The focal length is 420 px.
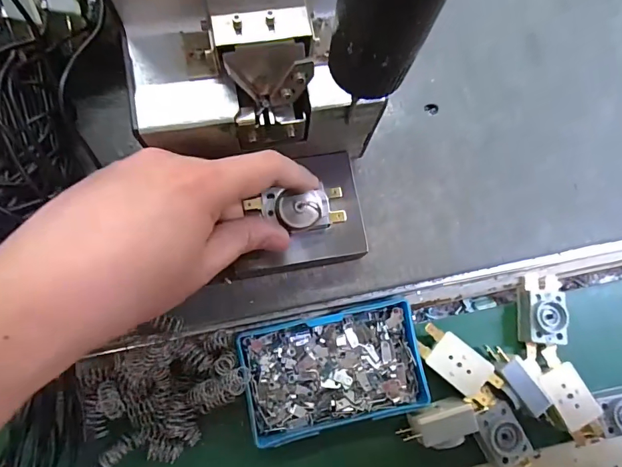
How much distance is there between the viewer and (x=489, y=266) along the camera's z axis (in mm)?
282

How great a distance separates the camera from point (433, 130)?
11.85 inches

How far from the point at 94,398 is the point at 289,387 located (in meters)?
0.124

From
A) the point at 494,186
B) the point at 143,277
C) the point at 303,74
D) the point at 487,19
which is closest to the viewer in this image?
the point at 143,277

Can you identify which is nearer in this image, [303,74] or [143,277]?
[143,277]

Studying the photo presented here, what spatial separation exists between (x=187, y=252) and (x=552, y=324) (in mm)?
254

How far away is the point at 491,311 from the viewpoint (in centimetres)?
31.6

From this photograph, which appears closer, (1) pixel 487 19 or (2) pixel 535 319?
(2) pixel 535 319

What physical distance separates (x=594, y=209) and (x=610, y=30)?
0.156 m

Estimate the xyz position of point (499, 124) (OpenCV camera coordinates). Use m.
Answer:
(0.139, -0.080, 0.309)

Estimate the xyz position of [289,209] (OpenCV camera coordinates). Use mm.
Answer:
(-12, -14, 234)

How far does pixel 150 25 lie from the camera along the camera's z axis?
212 mm

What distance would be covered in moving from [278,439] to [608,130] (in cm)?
31.8

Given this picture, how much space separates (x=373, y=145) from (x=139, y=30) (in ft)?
0.528

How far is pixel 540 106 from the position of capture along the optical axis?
31.4 centimetres

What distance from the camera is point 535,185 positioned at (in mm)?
300

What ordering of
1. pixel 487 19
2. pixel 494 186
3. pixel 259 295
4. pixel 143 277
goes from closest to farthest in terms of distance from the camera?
pixel 143 277, pixel 259 295, pixel 494 186, pixel 487 19

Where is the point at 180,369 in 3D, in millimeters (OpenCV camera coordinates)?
(-84, 87, 268)

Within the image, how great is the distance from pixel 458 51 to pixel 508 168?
0.097 metres

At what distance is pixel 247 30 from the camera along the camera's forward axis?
188 millimetres

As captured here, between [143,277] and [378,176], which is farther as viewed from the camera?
[378,176]

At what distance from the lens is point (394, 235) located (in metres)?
0.282

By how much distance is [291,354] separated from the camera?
0.282 m
